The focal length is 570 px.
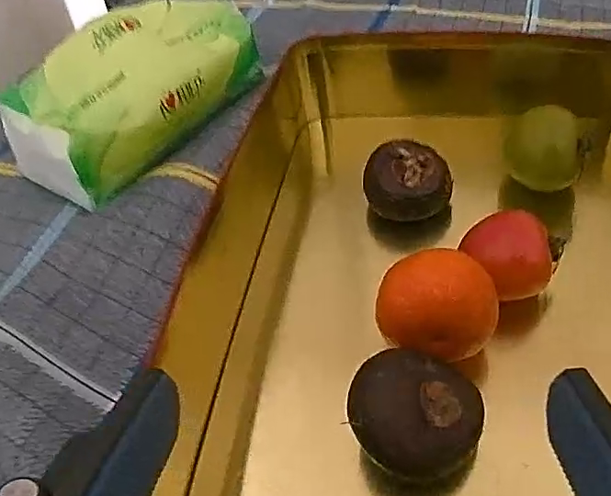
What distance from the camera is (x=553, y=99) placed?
25.2 cm

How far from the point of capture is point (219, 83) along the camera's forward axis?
0.954 ft

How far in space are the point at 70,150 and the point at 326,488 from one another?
18.4 cm

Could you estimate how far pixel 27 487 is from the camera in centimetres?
7.3

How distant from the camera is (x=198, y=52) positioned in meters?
0.283

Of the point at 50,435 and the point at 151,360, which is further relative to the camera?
the point at 50,435

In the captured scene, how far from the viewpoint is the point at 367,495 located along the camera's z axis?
158mm

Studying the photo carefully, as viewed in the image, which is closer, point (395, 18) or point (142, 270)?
point (142, 270)

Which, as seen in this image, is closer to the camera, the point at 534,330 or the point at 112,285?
the point at 534,330

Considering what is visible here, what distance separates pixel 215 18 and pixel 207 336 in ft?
0.651

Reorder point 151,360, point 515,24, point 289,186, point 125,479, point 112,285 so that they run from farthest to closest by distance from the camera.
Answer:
1. point 515,24
2. point 289,186
3. point 112,285
4. point 151,360
5. point 125,479

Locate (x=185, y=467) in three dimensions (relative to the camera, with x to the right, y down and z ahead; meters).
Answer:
(-0.037, 0.066, 0.160)

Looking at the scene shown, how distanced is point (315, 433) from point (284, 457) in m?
0.013

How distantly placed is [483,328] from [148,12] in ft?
0.799

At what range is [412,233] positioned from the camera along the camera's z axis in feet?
0.750

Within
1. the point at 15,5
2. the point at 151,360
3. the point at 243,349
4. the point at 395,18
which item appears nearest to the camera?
the point at 151,360

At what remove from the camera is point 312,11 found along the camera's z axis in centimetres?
39.7

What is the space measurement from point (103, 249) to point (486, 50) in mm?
195

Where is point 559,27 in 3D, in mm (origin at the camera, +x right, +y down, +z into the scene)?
(170, -150, 335)

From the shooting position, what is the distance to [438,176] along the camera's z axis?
0.729 feet

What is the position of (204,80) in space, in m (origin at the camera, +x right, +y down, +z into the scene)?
(-0.054, -0.086, 0.282)

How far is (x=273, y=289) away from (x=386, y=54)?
125mm

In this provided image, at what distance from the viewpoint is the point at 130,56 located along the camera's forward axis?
0.881 feet
